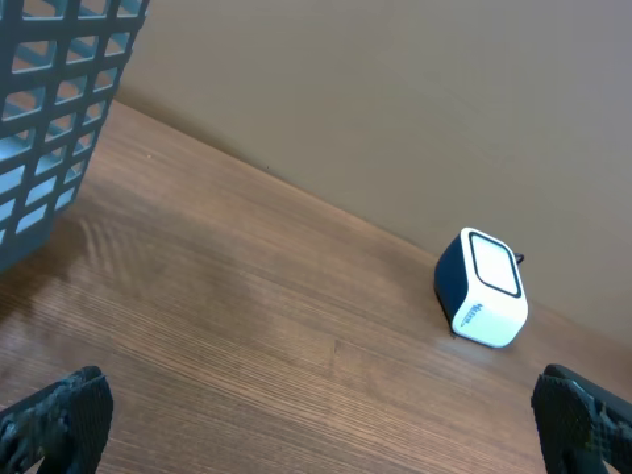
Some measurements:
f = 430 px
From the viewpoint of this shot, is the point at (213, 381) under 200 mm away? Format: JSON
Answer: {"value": false}
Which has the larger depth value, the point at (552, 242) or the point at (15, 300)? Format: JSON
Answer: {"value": "point at (552, 242)"}
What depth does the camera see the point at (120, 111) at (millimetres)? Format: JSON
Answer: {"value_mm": 567}
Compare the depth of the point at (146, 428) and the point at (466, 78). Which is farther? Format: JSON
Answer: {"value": "point at (466, 78)"}
